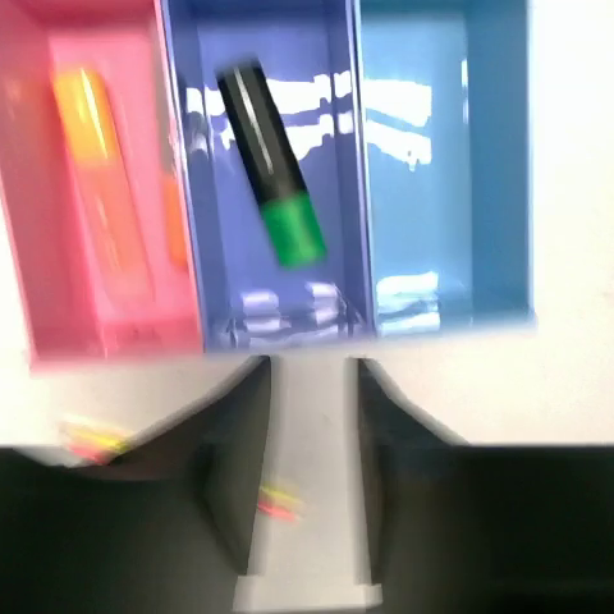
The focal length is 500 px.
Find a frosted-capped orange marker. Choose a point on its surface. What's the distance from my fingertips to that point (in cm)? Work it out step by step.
Where the fingertips would meet: at (312, 368), depth: about 14.9 cm
Frosted-capped orange marker: at (79, 92), depth: about 23.9 cm
Ahead = object depth - fingertip depth = 23.9 - 14.9 = 9.0 cm
Right of the fingertips: about -11.5 cm
Down from the fingertips: about -12.2 cm
Total distance = sqrt(ahead^2 + right^2 + down^2) = sqrt(9.0^2 + (-11.5)^2 + (-12.2)^2) = 19.0 cm
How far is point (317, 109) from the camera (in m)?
0.27
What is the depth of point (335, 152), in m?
0.27
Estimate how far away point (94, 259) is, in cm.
27.0
